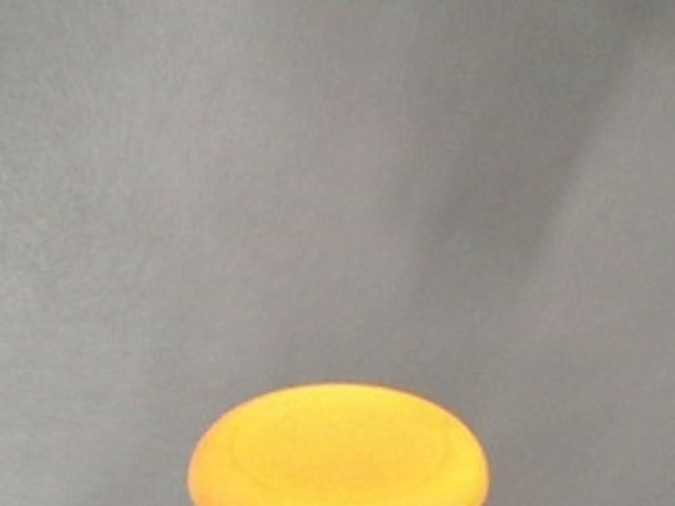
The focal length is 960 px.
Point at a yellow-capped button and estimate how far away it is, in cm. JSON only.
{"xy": [341, 474], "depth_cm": 13.4}
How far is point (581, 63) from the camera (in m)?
0.259
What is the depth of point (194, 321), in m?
0.266
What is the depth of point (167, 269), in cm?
25.9
